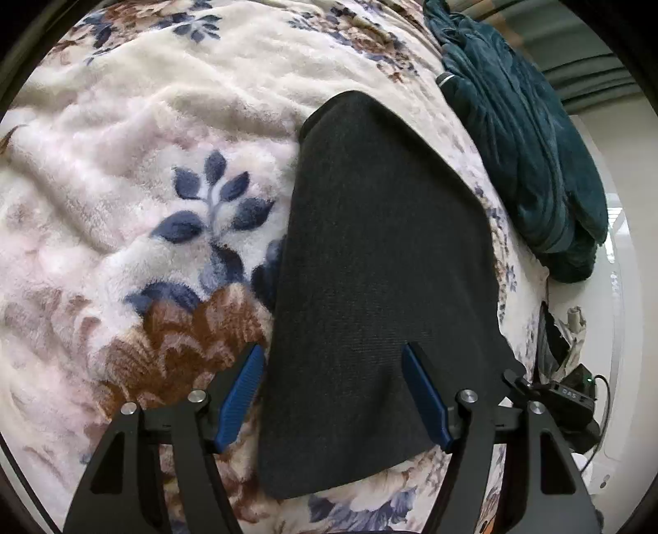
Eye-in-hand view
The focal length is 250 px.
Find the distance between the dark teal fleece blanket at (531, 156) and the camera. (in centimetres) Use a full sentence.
Measured from the camera, the dark teal fleece blanket at (531, 156) is 32.7 cm away.

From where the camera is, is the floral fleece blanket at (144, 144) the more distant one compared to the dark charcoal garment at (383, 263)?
No

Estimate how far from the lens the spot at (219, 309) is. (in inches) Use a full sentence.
From the lens, the spot at (219, 309) is about 4.6 in away.

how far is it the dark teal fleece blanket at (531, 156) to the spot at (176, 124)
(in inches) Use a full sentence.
The segment joining the dark teal fleece blanket at (531, 156) and the spot at (176, 124) has a length of 21.2 in.

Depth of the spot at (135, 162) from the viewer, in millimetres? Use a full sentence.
The spot at (135, 162) appears at a camera distance of 94 mm.

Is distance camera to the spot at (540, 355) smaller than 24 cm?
No

